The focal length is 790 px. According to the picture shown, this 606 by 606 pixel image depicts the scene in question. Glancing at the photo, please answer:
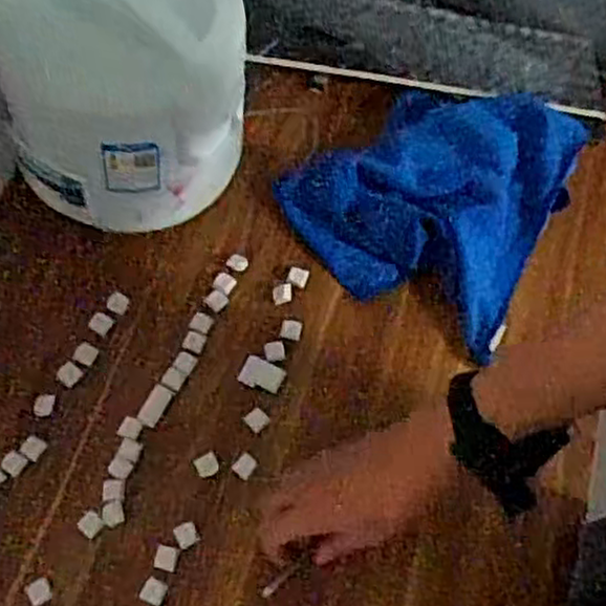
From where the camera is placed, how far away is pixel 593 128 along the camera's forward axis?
87.9 cm

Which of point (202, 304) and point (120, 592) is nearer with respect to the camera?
point (120, 592)

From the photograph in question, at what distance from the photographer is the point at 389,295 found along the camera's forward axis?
29.82 inches

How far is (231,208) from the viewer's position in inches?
30.77

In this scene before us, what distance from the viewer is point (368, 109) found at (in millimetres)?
875

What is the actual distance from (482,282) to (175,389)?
309mm

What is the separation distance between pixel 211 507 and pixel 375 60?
1.921 ft

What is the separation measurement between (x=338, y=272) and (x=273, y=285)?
65 mm

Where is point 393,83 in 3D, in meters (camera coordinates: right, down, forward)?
(0.098, -0.238, 0.856)

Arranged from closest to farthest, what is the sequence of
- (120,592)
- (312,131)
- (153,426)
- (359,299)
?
1. (120,592)
2. (153,426)
3. (359,299)
4. (312,131)

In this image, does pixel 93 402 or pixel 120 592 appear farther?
pixel 93 402

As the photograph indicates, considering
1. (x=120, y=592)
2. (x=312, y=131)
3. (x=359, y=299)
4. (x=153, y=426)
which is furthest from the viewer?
(x=312, y=131)

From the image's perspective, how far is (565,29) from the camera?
921 millimetres

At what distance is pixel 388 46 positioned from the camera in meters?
0.94

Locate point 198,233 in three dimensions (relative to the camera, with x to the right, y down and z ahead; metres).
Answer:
(-0.102, -0.068, 0.768)

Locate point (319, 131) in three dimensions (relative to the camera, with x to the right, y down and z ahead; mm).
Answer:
(18, -190, 872)

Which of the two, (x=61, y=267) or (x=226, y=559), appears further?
(x=61, y=267)

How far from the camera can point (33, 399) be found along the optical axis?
2.235ft

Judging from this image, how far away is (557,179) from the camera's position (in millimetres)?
820

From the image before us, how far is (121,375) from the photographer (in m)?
0.72

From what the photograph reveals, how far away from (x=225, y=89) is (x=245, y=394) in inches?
10.47

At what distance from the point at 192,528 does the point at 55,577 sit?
113mm

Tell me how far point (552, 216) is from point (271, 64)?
329 mm
